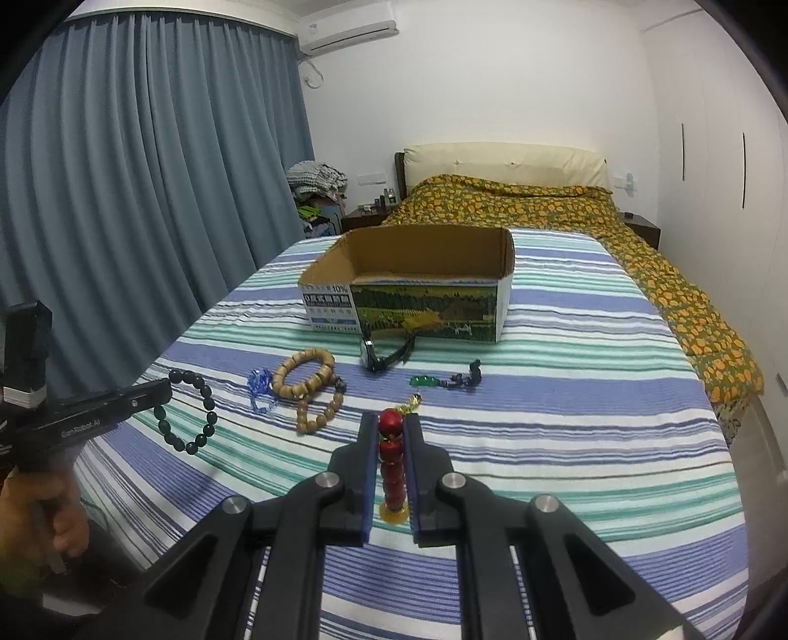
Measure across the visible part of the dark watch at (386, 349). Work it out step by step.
Actual size ≈ 6.8 cm
Opposite edges: (360, 355), (414, 343)
Apparent size = sqrt((414 - 360)^2 + (355 - 343)^2) = 55 px
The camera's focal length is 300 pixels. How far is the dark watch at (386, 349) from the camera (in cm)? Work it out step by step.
Depth = focal length * actual size / apparent size = 300 * 6.8 / 55 = 37.1 cm
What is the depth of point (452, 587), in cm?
15.5
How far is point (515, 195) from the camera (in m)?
1.855
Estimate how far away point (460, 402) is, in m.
0.296
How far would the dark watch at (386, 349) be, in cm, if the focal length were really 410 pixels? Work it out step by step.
Depth = focal length * actual size / apparent size = 410 * 6.8 / 55 = 50.7 cm
